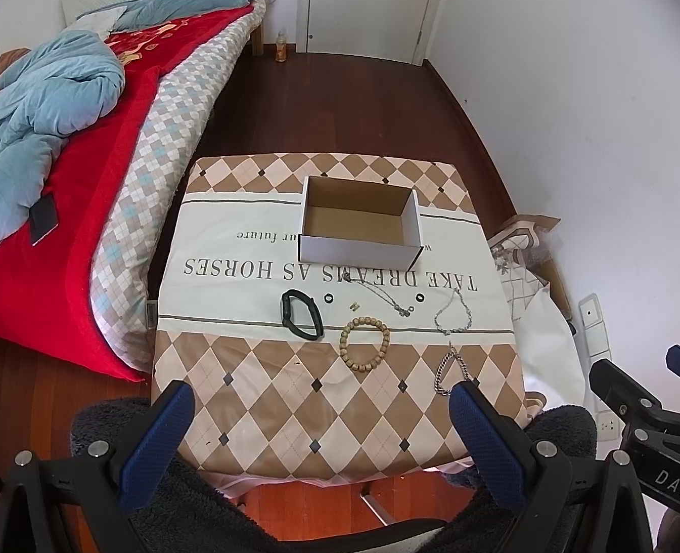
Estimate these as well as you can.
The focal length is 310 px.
Prompt: The spot at pixel (436,149) — depth?
Response: About 1400 mm

Prompt: What's the depth to the bed at (64,176)?
Response: About 455 mm

Prompt: Going by depth from the camera, is the black wristband at (301,313) the nearer one relative to the open empty cardboard box at (359,224)?
Response: Yes

Prompt: What depth would a depth sensor at the camera report for the cloth-covered table at (267,403)?
Response: About 375 mm

Prompt: Work out how far the spot at pixel (490,379) is from the camera's viewpoint.
Response: About 430 mm

